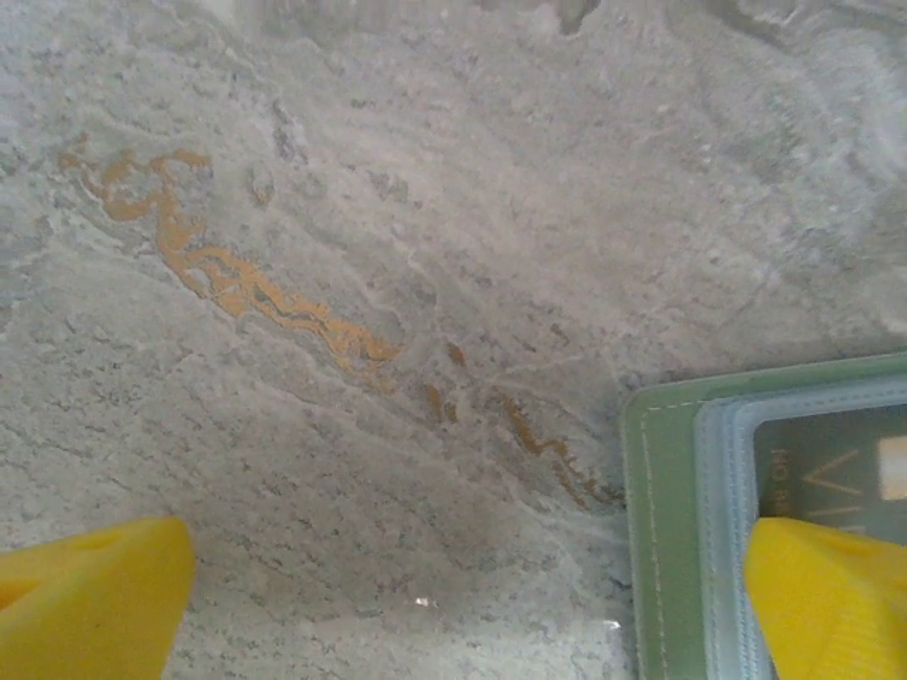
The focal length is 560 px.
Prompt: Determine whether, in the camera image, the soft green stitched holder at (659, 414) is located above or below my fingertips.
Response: In the camera image, the soft green stitched holder at (659, 414) is above the fingertips.

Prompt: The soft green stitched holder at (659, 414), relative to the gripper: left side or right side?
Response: Right, judging by the image.

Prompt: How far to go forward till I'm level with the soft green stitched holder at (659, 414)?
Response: 0.016 m from the fingertips.

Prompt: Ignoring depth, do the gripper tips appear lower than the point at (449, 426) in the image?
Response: Yes.

